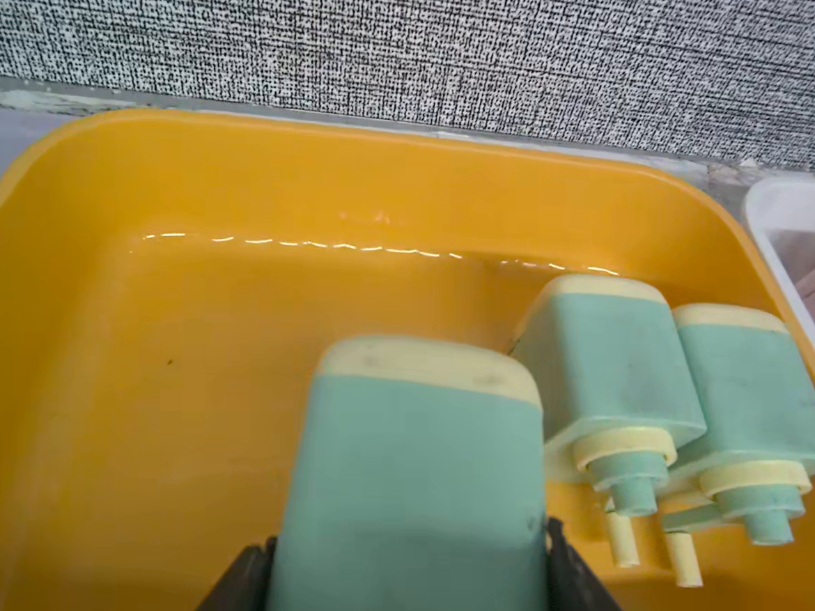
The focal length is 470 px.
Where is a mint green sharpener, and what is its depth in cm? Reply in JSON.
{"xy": [416, 455], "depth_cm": 8.5}
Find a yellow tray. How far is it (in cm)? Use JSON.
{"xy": [221, 164], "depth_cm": 24.3}
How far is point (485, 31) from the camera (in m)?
0.36
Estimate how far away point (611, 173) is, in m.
0.26
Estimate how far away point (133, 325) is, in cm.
23.5
